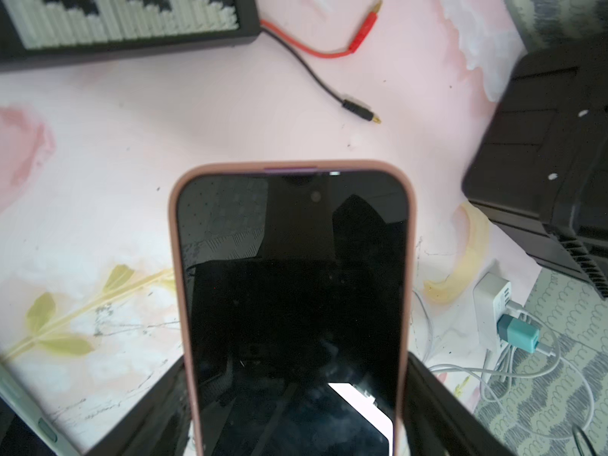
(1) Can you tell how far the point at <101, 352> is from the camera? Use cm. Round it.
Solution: That's 18 centimetres.
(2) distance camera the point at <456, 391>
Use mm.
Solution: Somewhere near 514 millimetres.
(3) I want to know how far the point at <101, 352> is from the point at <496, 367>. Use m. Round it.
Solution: Roughly 0.73 metres in a straight line.
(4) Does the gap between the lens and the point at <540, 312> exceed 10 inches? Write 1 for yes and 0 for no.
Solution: 1
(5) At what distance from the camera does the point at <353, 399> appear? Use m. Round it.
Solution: Estimated at 0.08 metres.
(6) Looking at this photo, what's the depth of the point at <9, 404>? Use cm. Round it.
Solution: Looks like 15 centimetres.
